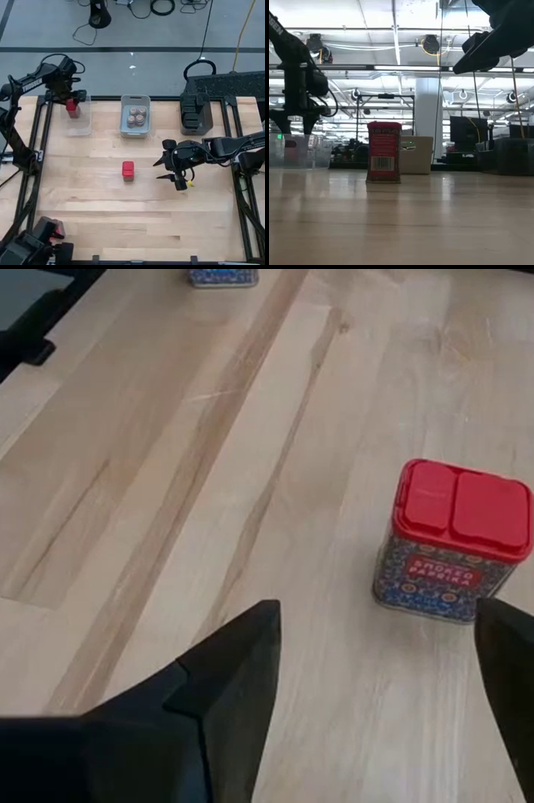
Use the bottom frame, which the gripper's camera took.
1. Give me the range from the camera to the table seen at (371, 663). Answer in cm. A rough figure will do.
26 cm
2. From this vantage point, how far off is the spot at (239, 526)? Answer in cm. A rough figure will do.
31 cm
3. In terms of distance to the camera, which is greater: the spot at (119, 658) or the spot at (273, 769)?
the spot at (119, 658)
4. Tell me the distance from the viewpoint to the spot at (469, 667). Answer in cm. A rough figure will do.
25 cm
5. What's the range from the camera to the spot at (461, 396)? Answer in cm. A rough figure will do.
37 cm
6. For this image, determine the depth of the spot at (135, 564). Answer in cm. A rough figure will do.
30 cm
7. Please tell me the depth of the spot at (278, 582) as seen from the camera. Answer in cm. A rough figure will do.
29 cm
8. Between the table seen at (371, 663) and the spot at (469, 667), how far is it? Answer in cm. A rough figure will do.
5 cm
